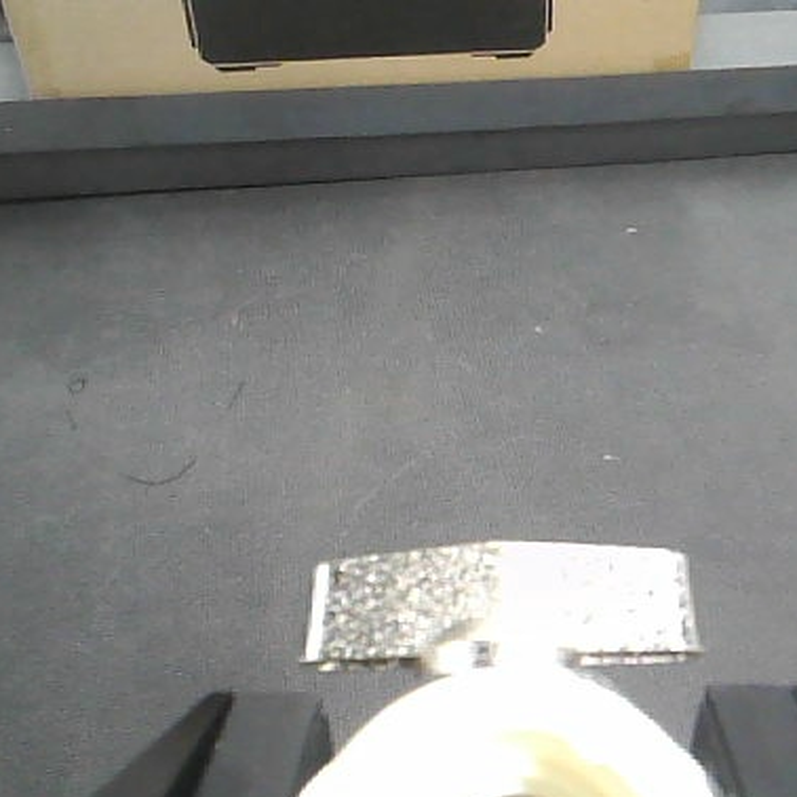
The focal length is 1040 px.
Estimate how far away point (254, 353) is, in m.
0.663
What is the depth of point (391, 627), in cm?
12.4
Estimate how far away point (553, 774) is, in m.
0.100
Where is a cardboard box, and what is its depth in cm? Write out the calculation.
Pixel: (85, 47)
Edge pixels: (20, 48), (690, 48)
Apparent size = 690 − 20 = 670 px
Real size ≈ 43.0 cm
Depth = focal length × real size / apparent size = 1040 × 43.0 / 670 = 66.7 cm
